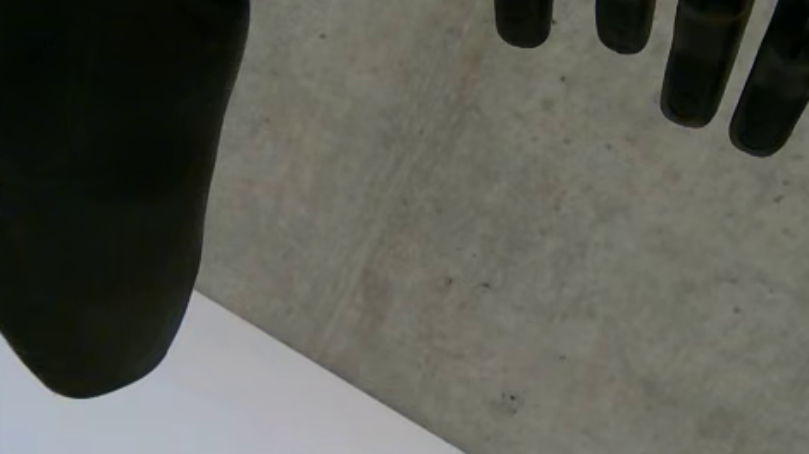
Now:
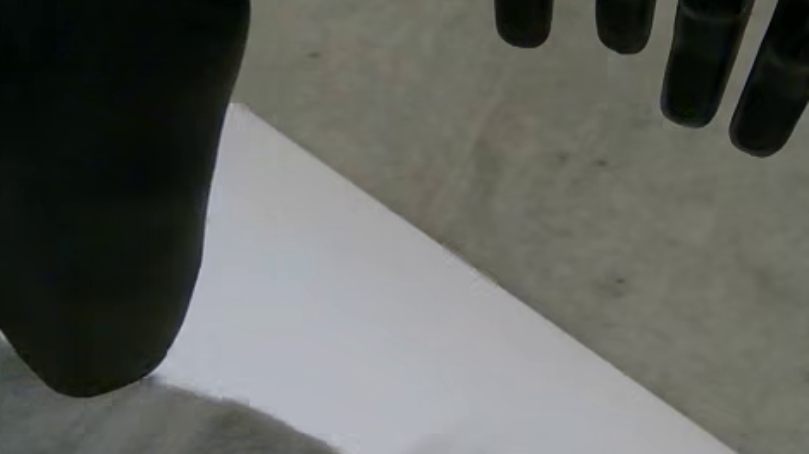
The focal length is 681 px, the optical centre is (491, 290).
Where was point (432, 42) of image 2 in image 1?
[313, 177]
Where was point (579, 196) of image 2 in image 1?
[467, 319]
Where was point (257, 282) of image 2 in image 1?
[130, 447]
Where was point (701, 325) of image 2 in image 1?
[596, 436]
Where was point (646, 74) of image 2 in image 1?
[522, 198]
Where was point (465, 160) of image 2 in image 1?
[353, 289]
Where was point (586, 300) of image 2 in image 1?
[483, 419]
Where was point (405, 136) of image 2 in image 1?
[291, 269]
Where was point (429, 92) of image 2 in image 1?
[313, 224]
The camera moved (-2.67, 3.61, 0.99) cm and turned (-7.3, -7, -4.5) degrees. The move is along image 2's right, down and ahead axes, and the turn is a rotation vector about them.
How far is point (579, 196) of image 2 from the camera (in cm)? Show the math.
In image 1: (467, 319)
Lens distortion: small
With the camera's turn undone = (467, 319) rotated by (7.3, 7, 4.5) degrees = (552, 233)
Disparity in y = 233 − 196 = 37 px
Pixels from centre = 233 − 290 = -57 px
Depth = (focal length × move down − pixels from centre × move ahead) / disparity = (681 × 3.61 − (-57) × 0.99) / 37 = (2458.41 − (-56.43)) / 37 = 2514.84 / 37 = 68.0 cm
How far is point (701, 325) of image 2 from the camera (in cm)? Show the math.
In image 1: (596, 436)
Lens distortion: small
With the camera's turn undone = (596, 436) rotated by (7.3, 7, 4.5) degrees = (672, 361)
Disparity in y = 361 − 325 = 36 px
Pixels from centre = 361 − 290 = 71 px
Depth = (focal length × move down − pixels from centre × move ahead) / disparity = (681 × 3.61 − 71 × 0.99) / 36 = (2458.41 − 70.29) / 36 = 2388.12 / 36 = 66.3 cm
